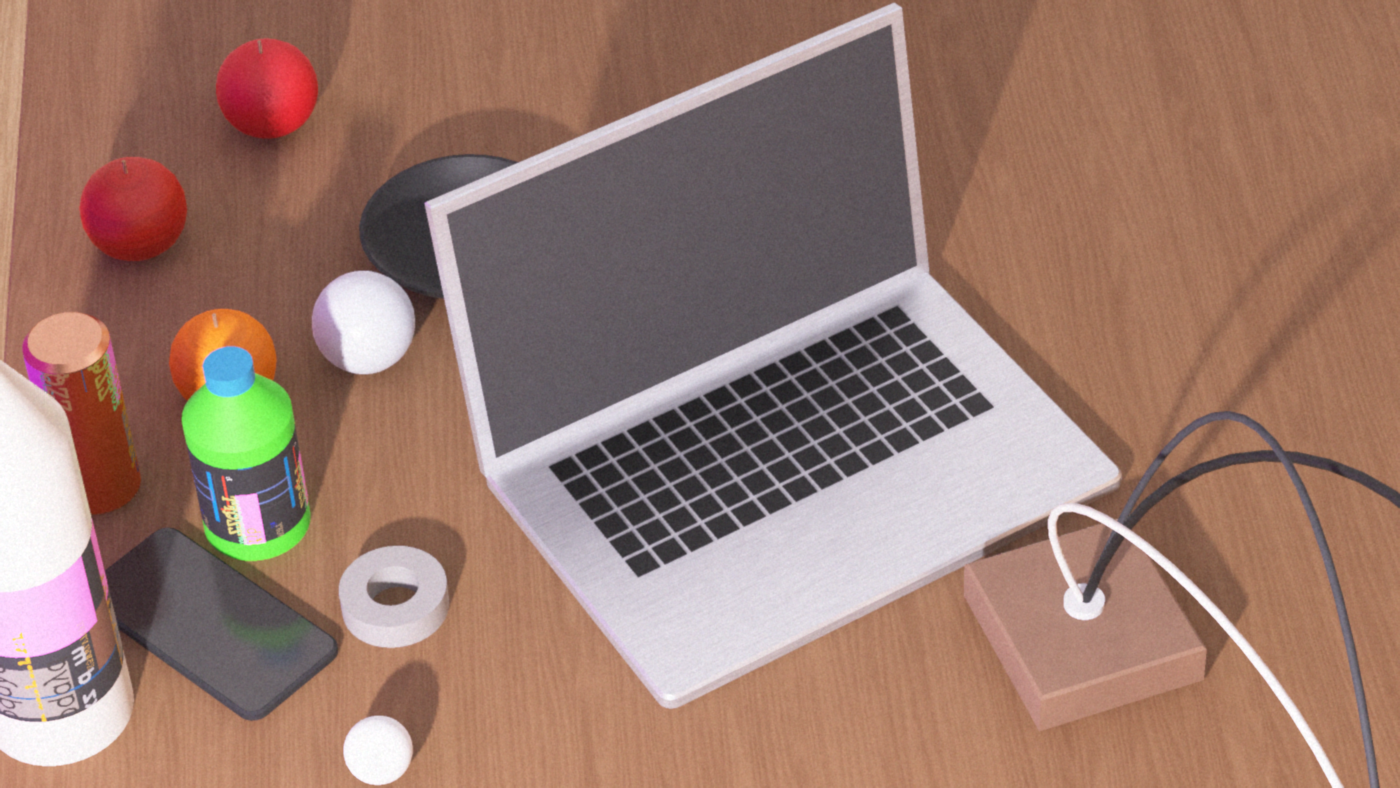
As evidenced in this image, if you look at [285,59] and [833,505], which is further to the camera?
[285,59]

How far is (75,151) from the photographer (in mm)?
2472

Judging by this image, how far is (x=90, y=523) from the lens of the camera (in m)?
2.004

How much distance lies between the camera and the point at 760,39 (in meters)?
2.528

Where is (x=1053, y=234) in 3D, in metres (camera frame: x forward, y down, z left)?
(2.372, -0.107, -0.237)

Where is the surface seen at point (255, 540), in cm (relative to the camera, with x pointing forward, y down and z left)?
(218.1, 9.0, 27.4)

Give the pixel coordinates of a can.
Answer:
(88, 403)

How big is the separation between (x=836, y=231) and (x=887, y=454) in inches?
6.16

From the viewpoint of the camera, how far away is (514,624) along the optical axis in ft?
7.048

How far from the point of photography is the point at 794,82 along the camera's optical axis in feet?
7.204

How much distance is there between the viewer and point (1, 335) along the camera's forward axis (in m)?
3.247

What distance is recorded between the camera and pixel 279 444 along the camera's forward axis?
2139 millimetres

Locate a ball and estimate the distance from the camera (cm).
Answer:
(378, 750), 203.8 cm

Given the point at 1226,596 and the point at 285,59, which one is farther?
the point at 285,59

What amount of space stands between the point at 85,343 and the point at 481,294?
24.2 centimetres

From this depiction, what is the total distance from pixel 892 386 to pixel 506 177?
30.6cm

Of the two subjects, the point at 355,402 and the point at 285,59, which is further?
the point at 285,59

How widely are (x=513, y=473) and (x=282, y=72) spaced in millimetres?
383

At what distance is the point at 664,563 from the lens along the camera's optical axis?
7.089ft
